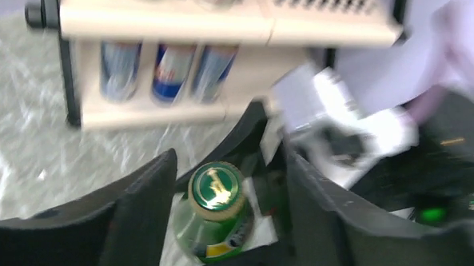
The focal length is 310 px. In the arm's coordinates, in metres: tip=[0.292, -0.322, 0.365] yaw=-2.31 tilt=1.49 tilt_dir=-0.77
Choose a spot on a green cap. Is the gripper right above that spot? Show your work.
Green cap: at (216, 194)
Spot straight below the gripper: (197, 204)
Gap right in the picture: about 0.007 m
Gap up in the picture: about 0.002 m
Picture right, in the arm's axes = (cos(yaw), sin(yaw)) = (cos(-2.31), sin(-2.31)) = (-0.674, -0.739)
Picture up, in the arm's axes = (-sin(yaw), cos(yaw)) = (0.739, -0.674)
Move = gap right * picture right + gap up * picture up = 0.007 * (-0.674, -0.739) + 0.002 * (0.739, -0.674) = (-0.003, -0.007) m
Target = tip + move = (0.292, -0.322) + (-0.003, -0.007) = (0.289, -0.329) m
Length of the move = sqrt((-0.003)^2 + (-0.007)^2) = 0.008 m
Lined up (within 0.02 m)? 0.008 < 0.02, so yes
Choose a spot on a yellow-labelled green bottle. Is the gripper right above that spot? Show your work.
Yellow-labelled green bottle: at (214, 216)
Spot straight below the gripper: (197, 204)
Gap right in the picture: about 0.010 m
Gap up in the picture: about -0.008 m
Picture right, in the arm's axes = (cos(yaw), sin(yaw)) = (cos(-2.31), sin(-2.31)) = (-0.674, -0.739)
Picture up, in the arm's axes = (-sin(yaw), cos(yaw)) = (0.739, -0.674)
Move = gap right * picture right + gap up * picture up = 0.010 * (-0.674, -0.739) + (-0.008) * (0.739, -0.674) = (-0.013, -0.002) m
Target = tip + move = (0.292, -0.322) + (-0.013, -0.002) = (0.279, -0.324) m
Length of the move = sqrt((-0.013)^2 + (-0.002)^2) = 0.013 m
Lined up (within 0.02 m)? 0.013 < 0.02, so yes
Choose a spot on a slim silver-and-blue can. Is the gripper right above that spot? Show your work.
Slim silver-and-blue can: at (120, 56)
Spot straight below the gripper: (197, 204)
Gap right in the picture: about -0.094 m
Gap up in the picture: about 0.224 m
Picture right, in the arm's axes = (cos(yaw), sin(yaw)) = (cos(-2.31), sin(-2.31)) = (-0.674, -0.739)
Picture up, in the arm's axes = (-sin(yaw), cos(yaw)) = (0.739, -0.674)
Move = gap right * picture right + gap up * picture up = -0.094 * (-0.674, -0.739) + 0.224 * (0.739, -0.674) = (0.229, -0.082) m
Target = tip + move = (0.292, -0.322) + (0.229, -0.082) = (0.521, -0.404) m
Length of the move = sqrt(0.229^2 + (-0.082)^2) = 0.243 m
Lined up (within 0.02 m)? 0.243 >= 0.02, so no
